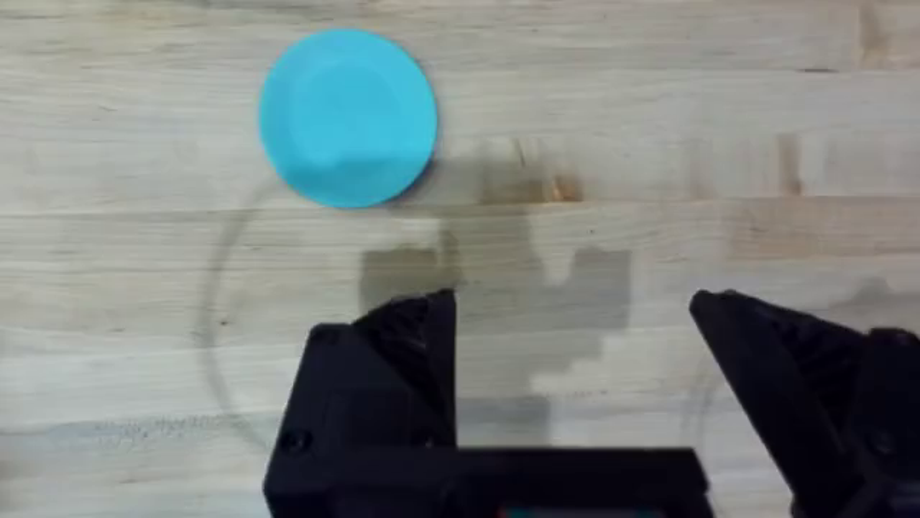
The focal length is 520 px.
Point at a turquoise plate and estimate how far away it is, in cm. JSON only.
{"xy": [347, 118], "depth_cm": 34.7}
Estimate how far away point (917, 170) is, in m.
0.39
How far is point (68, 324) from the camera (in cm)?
34.5
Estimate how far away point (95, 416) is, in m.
0.35
